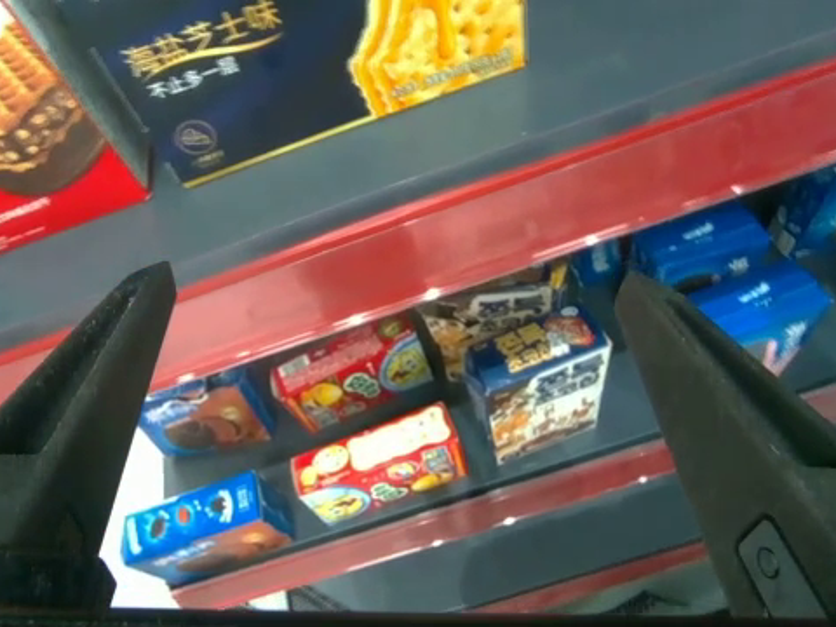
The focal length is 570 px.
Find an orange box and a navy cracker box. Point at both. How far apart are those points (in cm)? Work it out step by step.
Orange box: pixel (397, 460), depth ≈ 49.7 cm
Navy cracker box: pixel (248, 77), depth ≈ 22.1 cm
Gap in the image plane ≈ 23.2 cm
Depth gap = 49.7 - 22.1 = 27.6 cm
Distance = √(gap in the image plane² + depth gap²) = √(23.2² + 27.6²) = 36.1 cm
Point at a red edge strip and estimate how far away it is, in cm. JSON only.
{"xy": [770, 131], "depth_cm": 21.0}
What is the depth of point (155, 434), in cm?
60.6
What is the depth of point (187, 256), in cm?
22.5
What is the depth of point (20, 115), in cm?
20.9
